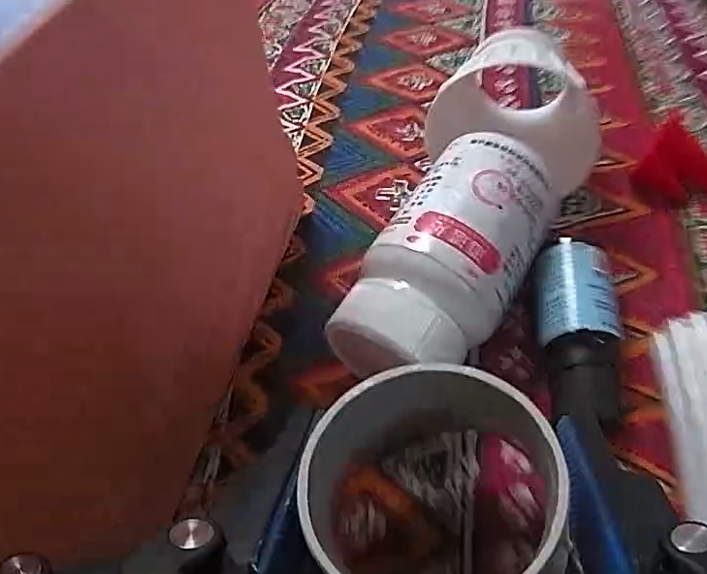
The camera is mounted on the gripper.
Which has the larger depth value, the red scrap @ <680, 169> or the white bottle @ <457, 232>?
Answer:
red scrap
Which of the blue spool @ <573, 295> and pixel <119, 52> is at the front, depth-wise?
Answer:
pixel <119, 52>
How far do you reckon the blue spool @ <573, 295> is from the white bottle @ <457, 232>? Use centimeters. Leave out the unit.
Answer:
3.6
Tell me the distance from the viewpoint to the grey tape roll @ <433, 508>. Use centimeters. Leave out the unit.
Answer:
13.6
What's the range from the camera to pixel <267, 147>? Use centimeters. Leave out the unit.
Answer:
17.6
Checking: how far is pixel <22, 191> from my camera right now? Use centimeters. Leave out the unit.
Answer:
9.2
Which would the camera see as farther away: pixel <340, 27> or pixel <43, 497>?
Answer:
pixel <340, 27>
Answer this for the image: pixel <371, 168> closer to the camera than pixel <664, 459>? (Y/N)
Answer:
N
